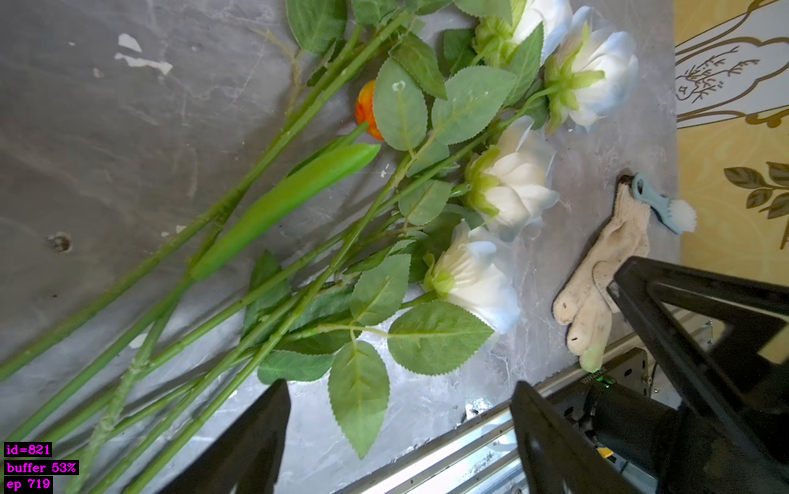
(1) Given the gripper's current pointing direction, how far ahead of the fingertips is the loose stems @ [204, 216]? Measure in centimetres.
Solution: 7.7 cm
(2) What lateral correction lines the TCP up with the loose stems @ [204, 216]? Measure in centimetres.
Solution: Left 10.4 cm
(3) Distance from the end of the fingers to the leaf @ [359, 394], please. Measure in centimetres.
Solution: 6.6 cm
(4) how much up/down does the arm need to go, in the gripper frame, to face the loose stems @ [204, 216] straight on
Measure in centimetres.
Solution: Up 3.1 cm
